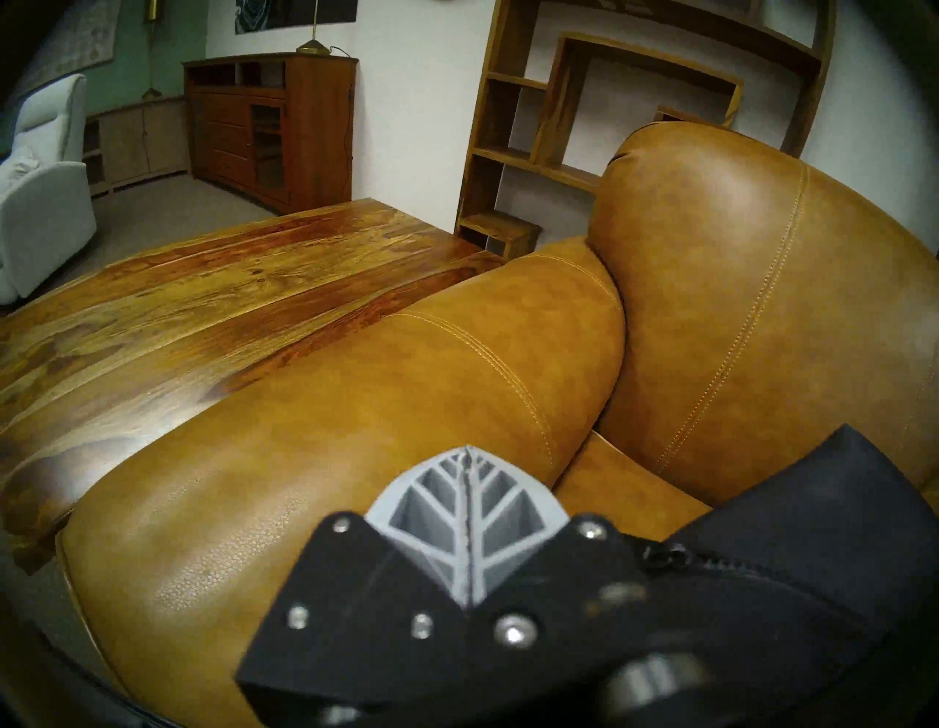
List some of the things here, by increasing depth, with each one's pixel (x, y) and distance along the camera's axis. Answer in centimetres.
brown leather armchair: [726, 304]; 42.3 cm
wooden bookshelf: [478, 128]; 135.0 cm
brass table lamp: [313, 47]; 161.3 cm
brown wooden cabinet: [276, 129]; 181.8 cm

